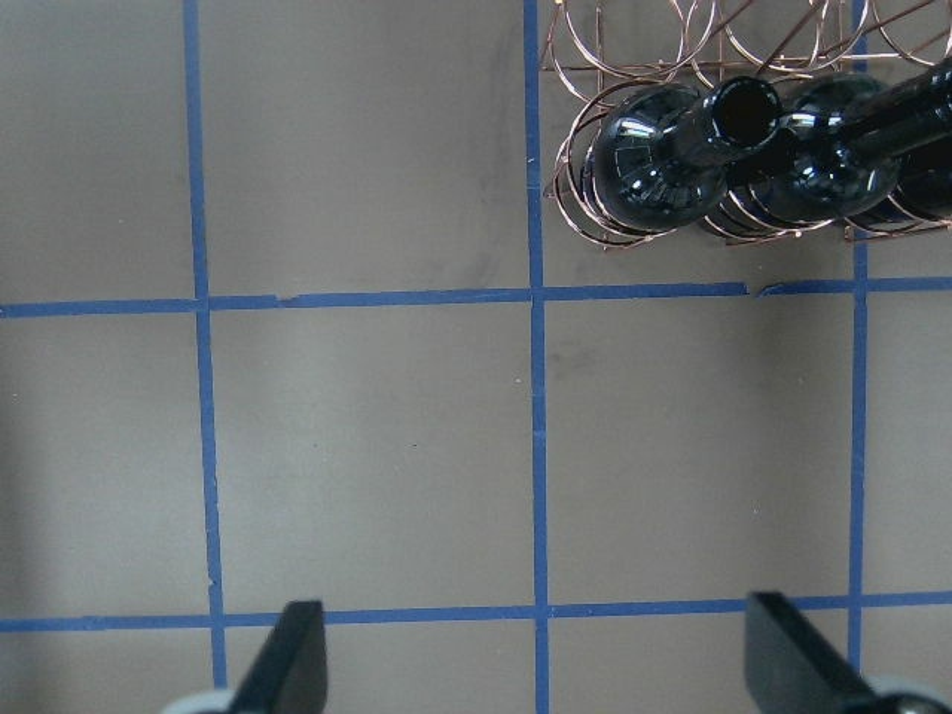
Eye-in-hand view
(1) What's the lateral misalignment of the bottle at x=662, y=149 relative to the jaws?
Options: left: 7.0 cm | right: 7.0 cm
Solution: right: 7.0 cm
(2) How far does the bottle at x=662, y=149 lie from the point of view of this shot?
Options: 127.2 cm | 62.7 cm | 30.9 cm | 258.2 cm
Solution: 30.9 cm
(3) Should the gripper go up or down in the onboard camera view so it's aimed squarely at the bottle at x=662, y=149?
Options: down | up
Solution: up
